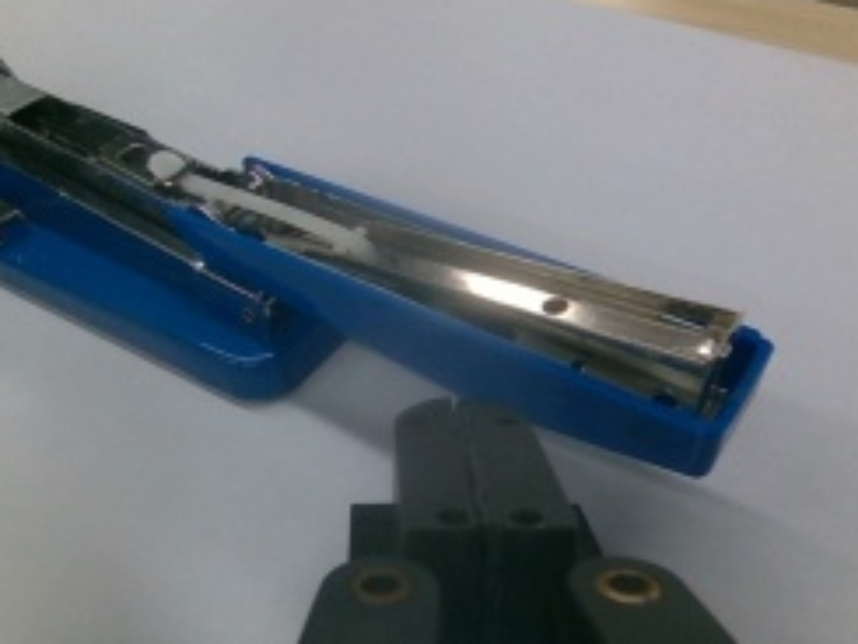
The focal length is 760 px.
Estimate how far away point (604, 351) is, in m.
0.115
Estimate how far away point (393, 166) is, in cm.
21.9
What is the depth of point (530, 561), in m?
0.073
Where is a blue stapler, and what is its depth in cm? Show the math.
Position in the image: (232, 267)
Endpoints: (280, 394), (353, 190)
Size in pixels = sqrt((353 - 280)^2 + (394 - 190)^2) = 217 px
True size ≈ 4.4 cm
Depth = focal length * true size / size in pixels = 760 * 4.4 / 217 = 15.4 cm
